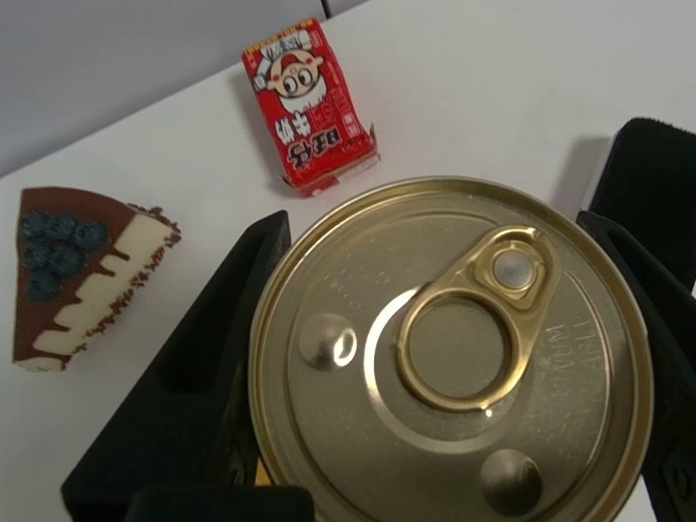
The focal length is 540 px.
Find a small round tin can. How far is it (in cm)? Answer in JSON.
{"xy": [451, 358], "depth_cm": 8.5}
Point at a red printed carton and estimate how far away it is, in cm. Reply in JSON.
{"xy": [324, 144], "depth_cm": 29.3}
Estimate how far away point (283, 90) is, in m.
0.30
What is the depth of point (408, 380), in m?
0.08
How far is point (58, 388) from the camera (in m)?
0.30
